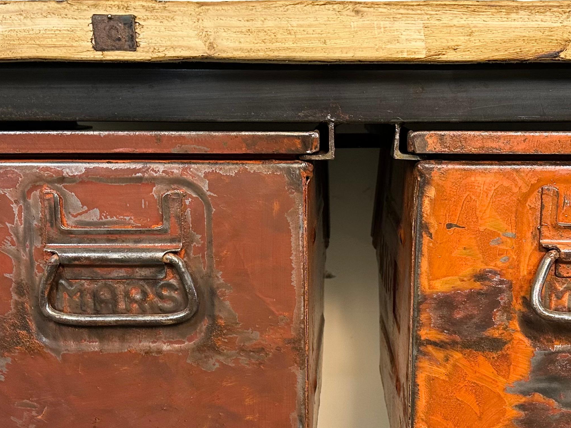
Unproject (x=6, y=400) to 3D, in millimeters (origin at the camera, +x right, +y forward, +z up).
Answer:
(-280, 669, -190)

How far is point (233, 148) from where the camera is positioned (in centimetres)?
62

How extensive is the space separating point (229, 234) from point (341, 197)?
1.55ft

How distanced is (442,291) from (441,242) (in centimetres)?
5

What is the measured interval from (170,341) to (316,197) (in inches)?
9.5

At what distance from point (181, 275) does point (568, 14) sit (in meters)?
0.42

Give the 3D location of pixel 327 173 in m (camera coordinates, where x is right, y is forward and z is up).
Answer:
(0.07, 1.04, 0.06)

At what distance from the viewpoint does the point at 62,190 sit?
639 millimetres

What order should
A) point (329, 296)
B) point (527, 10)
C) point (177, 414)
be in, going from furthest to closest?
point (329, 296) → point (177, 414) → point (527, 10)

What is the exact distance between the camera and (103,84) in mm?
632

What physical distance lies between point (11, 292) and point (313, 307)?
12.2 inches

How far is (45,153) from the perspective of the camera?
0.67m

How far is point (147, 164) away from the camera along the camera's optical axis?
0.63 m

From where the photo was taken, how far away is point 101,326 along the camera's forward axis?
25.6 inches

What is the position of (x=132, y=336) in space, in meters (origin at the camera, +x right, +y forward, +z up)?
(-0.15, 0.65, -0.12)

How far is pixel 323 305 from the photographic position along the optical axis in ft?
3.40

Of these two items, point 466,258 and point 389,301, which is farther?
point 389,301

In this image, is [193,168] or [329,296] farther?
[329,296]

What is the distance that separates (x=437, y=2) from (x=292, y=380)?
14.9 inches

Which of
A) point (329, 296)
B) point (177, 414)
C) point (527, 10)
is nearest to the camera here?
point (527, 10)

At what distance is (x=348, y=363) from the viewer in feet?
3.55

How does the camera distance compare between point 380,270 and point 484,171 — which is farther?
point 380,270

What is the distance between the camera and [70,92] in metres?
0.64
